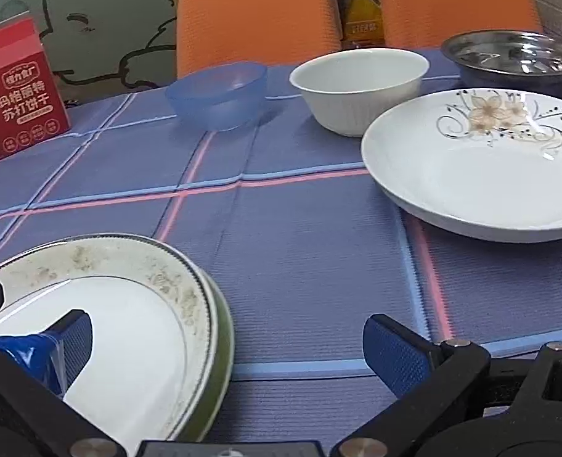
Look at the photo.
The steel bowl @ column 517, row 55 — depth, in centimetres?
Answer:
38 centimetres
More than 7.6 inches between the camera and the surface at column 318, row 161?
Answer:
yes
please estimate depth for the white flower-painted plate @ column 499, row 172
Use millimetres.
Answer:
279 millimetres
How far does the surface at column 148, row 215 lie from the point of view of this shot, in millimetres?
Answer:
318 millimetres
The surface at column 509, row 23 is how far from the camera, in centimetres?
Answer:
84 centimetres
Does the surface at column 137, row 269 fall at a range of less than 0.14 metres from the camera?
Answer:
no
